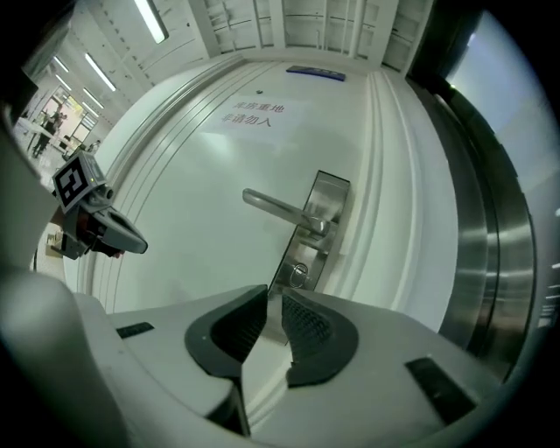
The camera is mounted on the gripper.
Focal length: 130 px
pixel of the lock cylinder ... (301, 273)
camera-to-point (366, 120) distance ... 30 cm
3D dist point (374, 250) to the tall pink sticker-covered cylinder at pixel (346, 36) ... No tall pink sticker-covered cylinder visible
